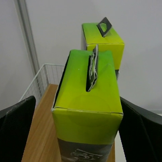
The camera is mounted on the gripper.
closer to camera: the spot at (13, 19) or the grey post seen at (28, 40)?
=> The spot at (13, 19).
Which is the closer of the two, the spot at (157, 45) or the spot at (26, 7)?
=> The spot at (26, 7).
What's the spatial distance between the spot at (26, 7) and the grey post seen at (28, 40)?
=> 4.5 in.
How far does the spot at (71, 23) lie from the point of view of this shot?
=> 19.3 in.
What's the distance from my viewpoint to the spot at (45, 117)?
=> 11.9 in.
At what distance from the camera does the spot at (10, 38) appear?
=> 15.7 in.
